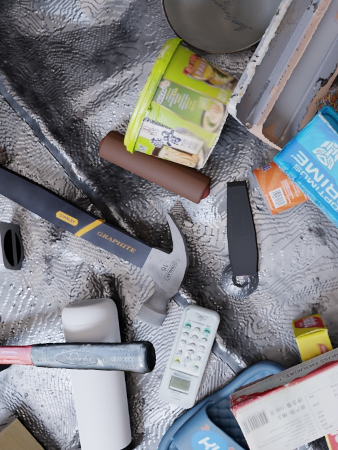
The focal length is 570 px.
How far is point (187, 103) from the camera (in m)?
0.637
